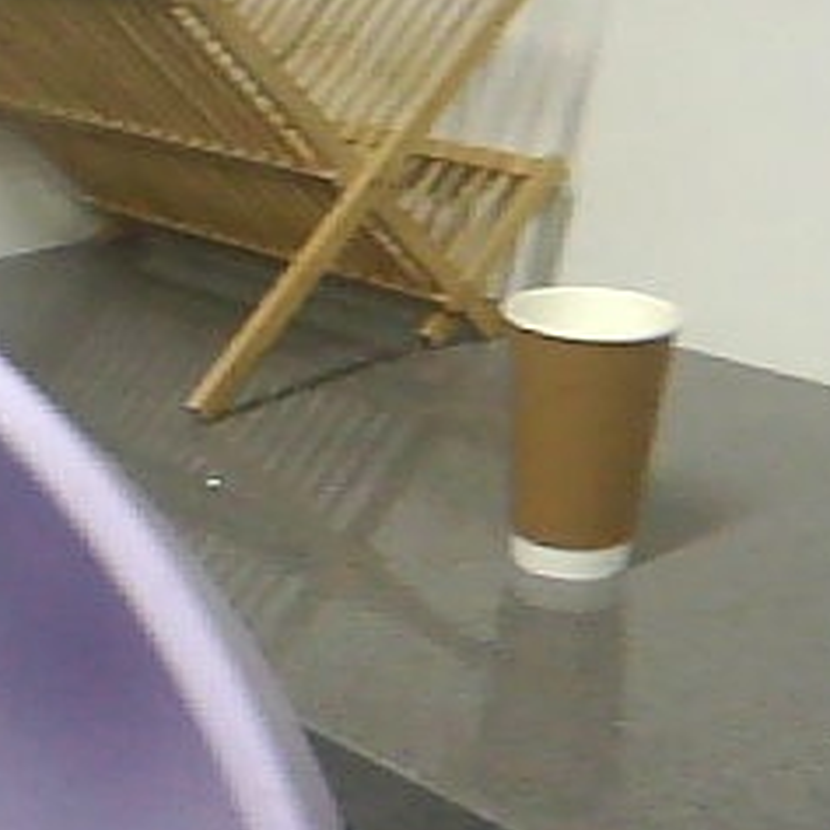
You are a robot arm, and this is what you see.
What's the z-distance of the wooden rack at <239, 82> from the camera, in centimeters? approx. 104.5 cm
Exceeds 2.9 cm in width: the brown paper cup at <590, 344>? yes
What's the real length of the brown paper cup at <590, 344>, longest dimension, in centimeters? approx. 14.8 cm
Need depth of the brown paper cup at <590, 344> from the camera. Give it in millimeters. approx. 805 mm
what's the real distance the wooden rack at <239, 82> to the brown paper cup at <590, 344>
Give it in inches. approx. 13.9 in
